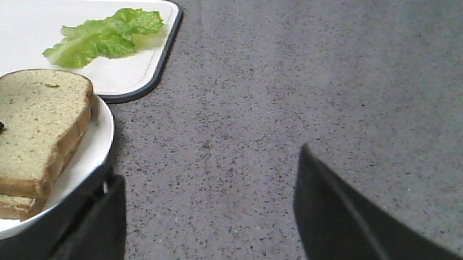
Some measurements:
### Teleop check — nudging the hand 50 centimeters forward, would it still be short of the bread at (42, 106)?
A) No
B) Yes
A

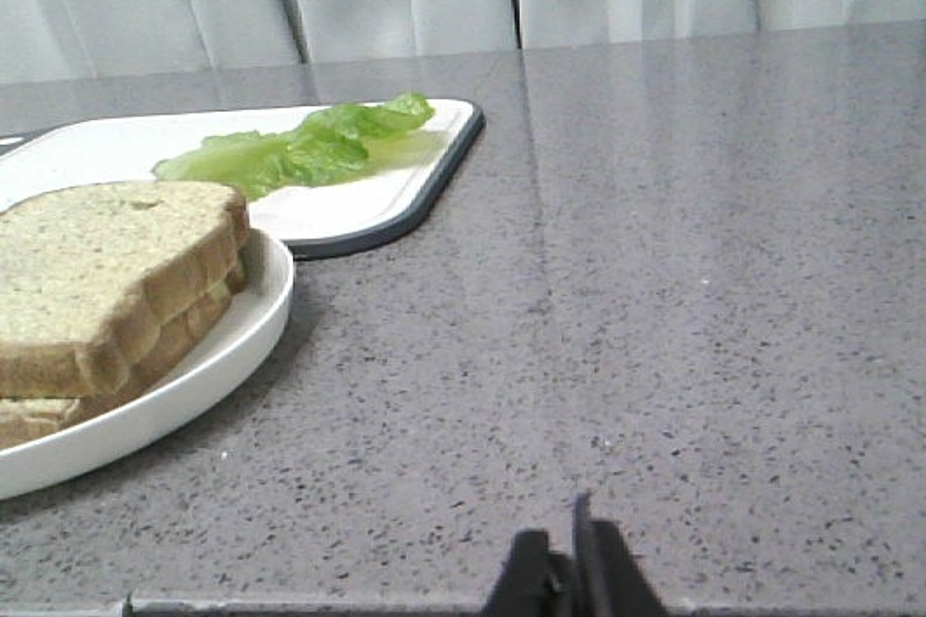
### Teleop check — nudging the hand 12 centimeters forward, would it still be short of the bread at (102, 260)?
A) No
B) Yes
B

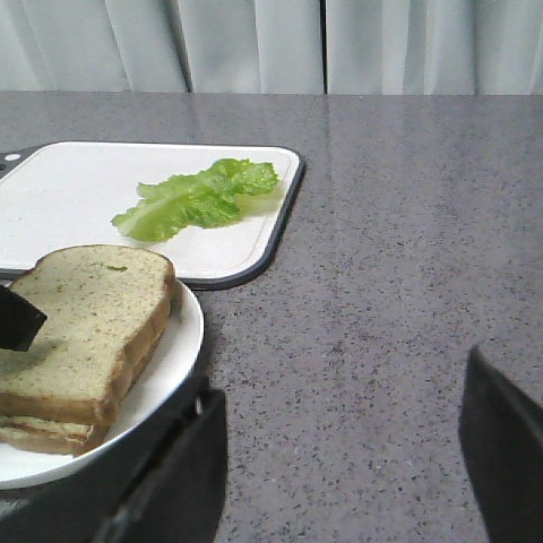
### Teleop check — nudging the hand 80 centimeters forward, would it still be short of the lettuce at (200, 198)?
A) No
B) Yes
A

